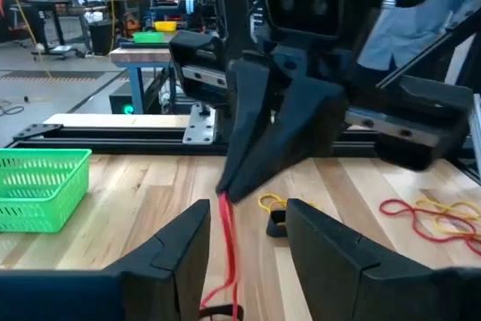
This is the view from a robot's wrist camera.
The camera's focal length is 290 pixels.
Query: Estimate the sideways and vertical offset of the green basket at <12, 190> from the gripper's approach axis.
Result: left by 12.1 inches, down by 4.6 inches
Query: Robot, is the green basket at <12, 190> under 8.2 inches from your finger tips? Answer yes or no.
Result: no
